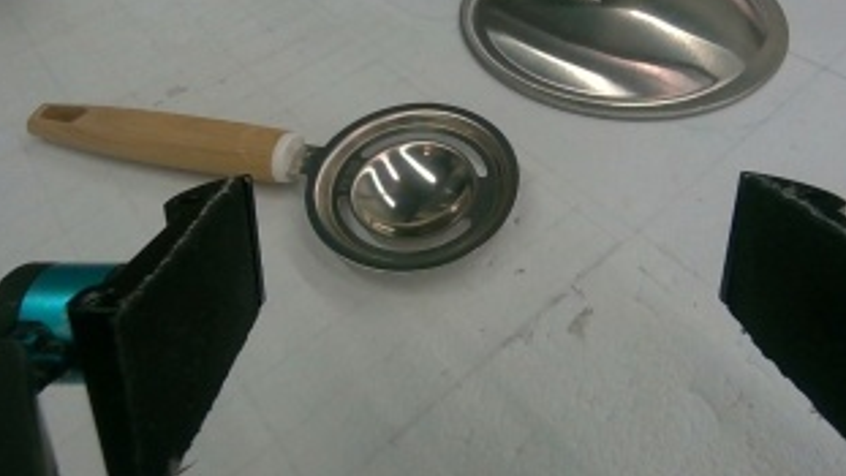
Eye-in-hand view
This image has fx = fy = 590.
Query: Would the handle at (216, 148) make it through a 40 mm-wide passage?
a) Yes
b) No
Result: a) Yes
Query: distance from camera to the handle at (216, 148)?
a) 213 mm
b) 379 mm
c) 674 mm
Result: a) 213 mm
